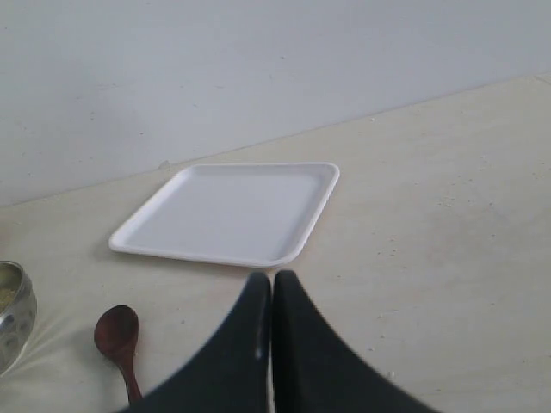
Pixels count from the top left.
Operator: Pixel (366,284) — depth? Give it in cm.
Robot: 37.9
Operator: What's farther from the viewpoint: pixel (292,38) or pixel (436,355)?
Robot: pixel (292,38)
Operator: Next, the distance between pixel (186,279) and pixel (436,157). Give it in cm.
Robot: 33.1
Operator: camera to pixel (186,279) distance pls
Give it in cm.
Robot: 44.7
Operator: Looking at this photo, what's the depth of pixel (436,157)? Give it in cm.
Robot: 52.5
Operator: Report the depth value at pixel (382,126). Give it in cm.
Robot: 63.5
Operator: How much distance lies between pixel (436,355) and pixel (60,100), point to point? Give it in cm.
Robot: 61.1
